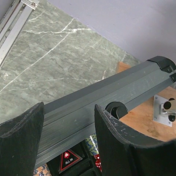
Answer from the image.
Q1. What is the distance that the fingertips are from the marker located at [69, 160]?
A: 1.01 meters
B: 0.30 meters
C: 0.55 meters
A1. B: 0.30 meters

